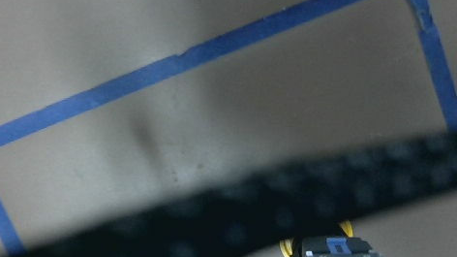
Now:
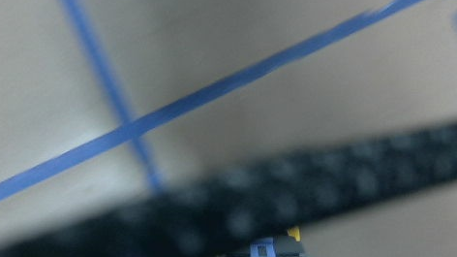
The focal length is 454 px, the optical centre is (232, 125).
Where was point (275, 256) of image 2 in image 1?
on the gripper
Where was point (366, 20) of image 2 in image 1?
out of view
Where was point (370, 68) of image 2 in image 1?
out of view
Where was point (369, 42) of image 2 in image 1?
out of view
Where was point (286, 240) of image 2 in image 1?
on the gripper
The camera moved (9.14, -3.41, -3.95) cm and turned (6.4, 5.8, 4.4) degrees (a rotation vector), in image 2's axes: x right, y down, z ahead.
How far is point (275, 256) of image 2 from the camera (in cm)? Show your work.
Same point in image 1: it moves with the camera, so can't triangulate
Estimated depth: about 12.3 cm
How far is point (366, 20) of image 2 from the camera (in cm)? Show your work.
Same point in image 1: out of view, so can't triangulate
Estimated depth: about 28.3 cm
